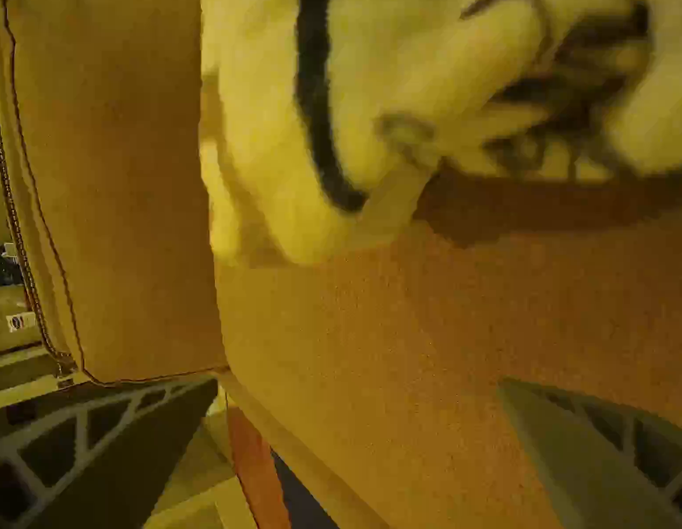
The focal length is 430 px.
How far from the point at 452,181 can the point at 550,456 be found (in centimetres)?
18.5

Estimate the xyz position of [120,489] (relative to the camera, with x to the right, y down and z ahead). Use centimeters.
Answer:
(-4.1, 4.2, 7.4)

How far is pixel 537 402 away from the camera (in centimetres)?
9.1

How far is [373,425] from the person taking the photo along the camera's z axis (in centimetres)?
36.4

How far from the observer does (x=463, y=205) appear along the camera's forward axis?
24.4 centimetres

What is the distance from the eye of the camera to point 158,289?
2.091 ft

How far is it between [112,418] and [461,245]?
0.209 metres

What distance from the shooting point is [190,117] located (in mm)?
553

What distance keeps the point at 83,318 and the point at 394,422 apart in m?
0.549

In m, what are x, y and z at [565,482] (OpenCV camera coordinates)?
(0.046, 0.044, 0.080)

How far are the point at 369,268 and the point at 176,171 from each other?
374 mm

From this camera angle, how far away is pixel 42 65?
0.506m

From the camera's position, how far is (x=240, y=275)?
510 mm

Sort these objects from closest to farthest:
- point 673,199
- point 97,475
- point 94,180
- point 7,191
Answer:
point 97,475, point 673,199, point 94,180, point 7,191

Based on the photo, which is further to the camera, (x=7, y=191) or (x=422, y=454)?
(x=7, y=191)

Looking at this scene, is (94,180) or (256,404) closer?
(94,180)

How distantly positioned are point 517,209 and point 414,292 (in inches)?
3.72

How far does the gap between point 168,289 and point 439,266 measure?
494 millimetres

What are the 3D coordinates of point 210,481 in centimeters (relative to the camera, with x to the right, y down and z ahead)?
(-97.1, 160.6, 305.0)

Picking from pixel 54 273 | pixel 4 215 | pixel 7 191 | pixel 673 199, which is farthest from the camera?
pixel 4 215

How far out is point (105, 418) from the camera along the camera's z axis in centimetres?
8.1

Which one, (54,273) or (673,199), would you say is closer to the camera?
(673,199)

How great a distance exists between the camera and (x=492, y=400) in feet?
0.836
